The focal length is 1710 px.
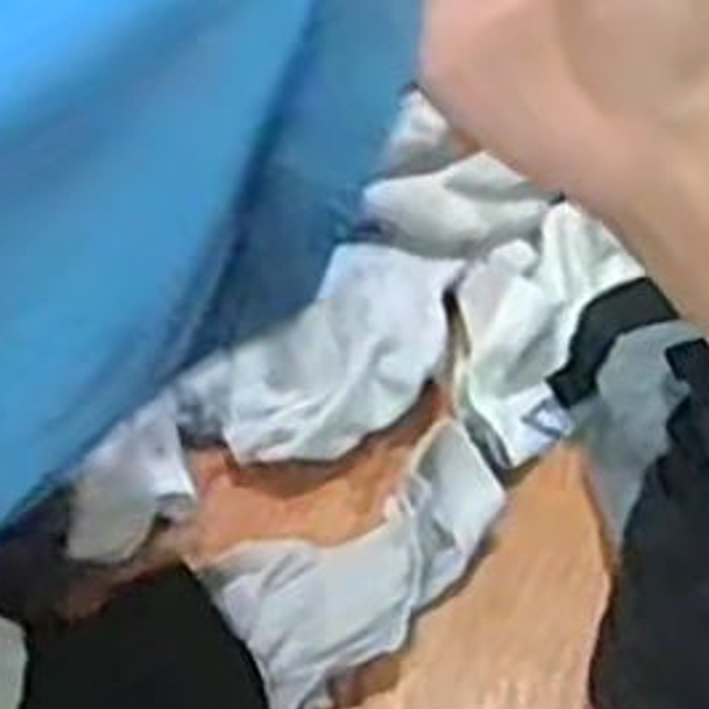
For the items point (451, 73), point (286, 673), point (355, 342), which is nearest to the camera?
point (451, 73)

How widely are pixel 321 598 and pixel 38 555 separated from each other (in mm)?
132

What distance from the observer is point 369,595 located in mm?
772

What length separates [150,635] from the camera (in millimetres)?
725

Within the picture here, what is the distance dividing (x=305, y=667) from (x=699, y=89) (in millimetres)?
424

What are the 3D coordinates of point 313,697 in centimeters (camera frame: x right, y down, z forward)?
(-1.9, 15.2, 75.8)

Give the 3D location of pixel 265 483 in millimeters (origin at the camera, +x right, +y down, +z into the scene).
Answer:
(-43, 63, 836)

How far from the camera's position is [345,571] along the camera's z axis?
781 mm

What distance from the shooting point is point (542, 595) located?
0.807 meters

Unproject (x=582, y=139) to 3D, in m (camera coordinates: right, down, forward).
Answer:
(0.055, -0.052, 0.418)

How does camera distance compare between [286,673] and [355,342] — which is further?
[355,342]

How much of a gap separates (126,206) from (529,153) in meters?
0.106

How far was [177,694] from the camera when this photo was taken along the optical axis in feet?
2.368

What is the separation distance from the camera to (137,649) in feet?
2.367

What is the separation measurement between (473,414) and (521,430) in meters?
0.030

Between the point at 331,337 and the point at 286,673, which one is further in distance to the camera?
the point at 331,337

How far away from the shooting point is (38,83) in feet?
1.355

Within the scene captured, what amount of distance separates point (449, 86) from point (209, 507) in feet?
1.406

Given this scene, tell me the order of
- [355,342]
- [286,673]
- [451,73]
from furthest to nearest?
[355,342], [286,673], [451,73]

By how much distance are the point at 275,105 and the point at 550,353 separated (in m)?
0.416

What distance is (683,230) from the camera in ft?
1.359

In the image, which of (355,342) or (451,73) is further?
(355,342)

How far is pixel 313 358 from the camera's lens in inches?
32.75
